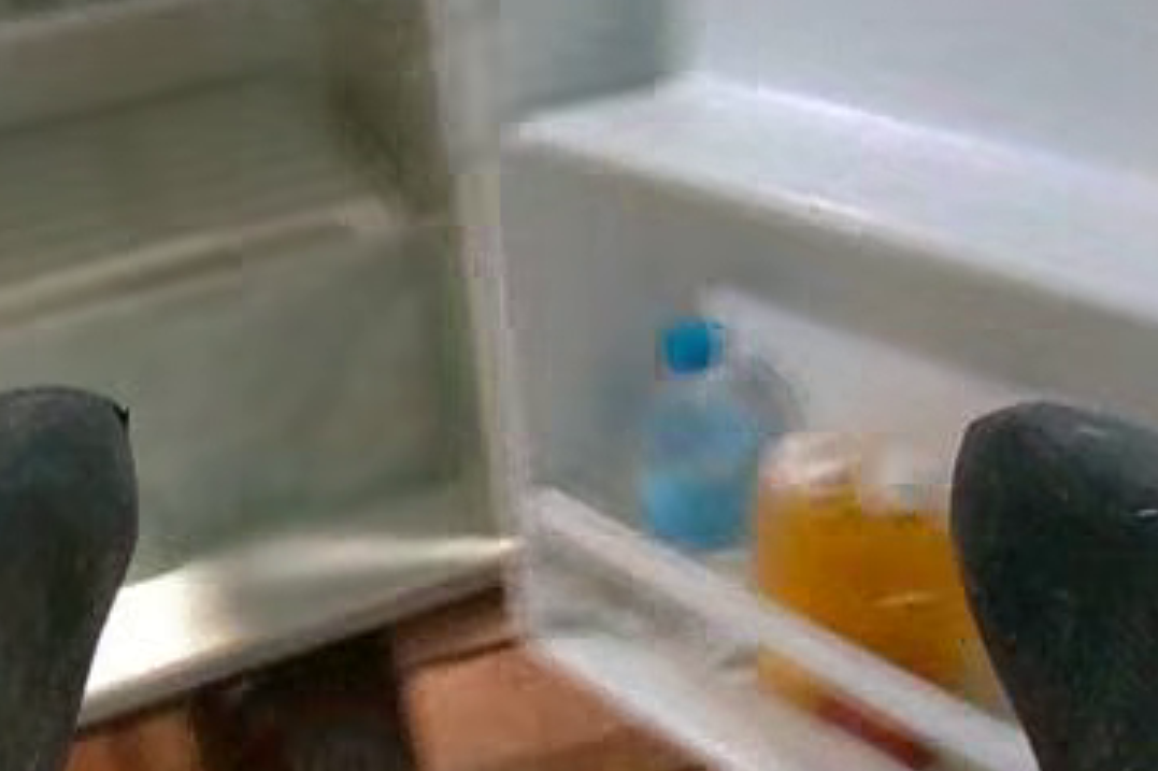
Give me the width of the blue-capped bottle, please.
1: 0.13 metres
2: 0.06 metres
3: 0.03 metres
2
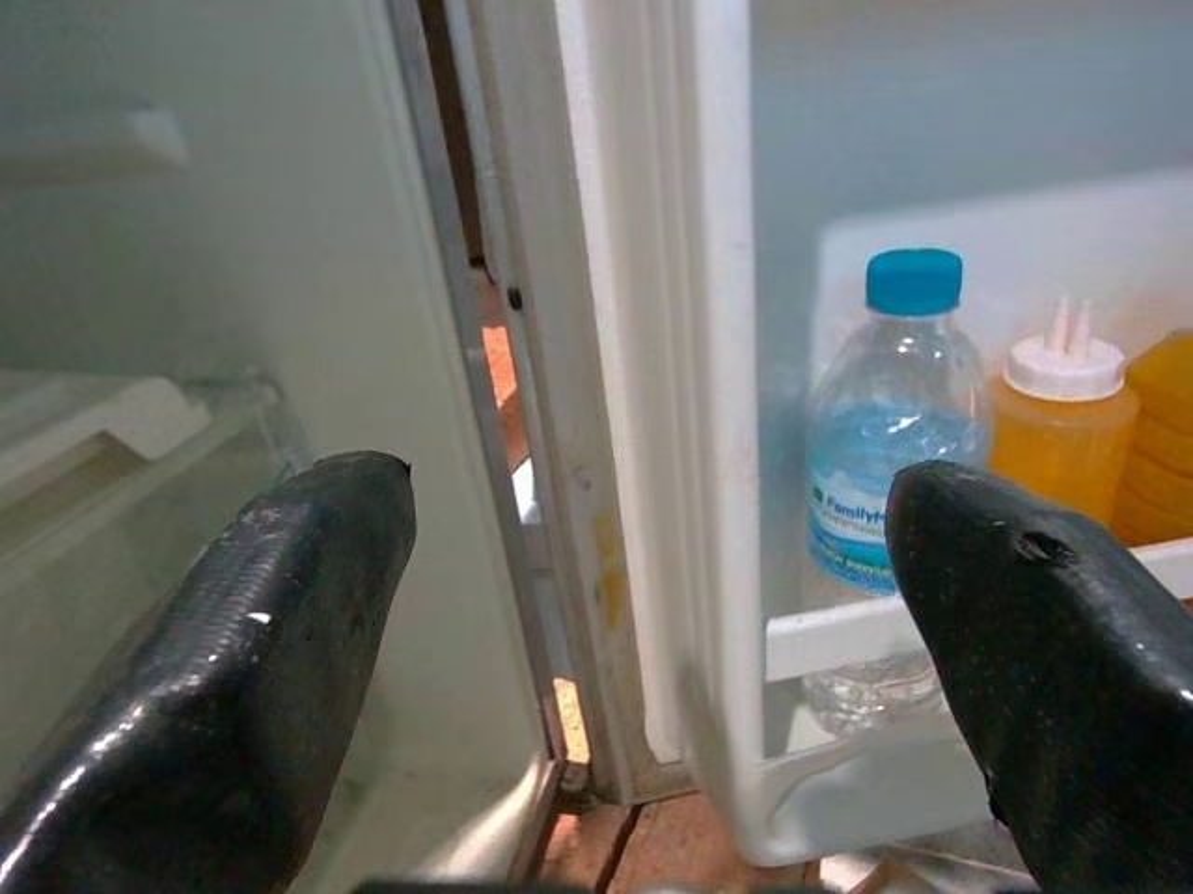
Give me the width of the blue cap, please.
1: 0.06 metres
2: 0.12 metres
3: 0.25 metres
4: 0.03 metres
4
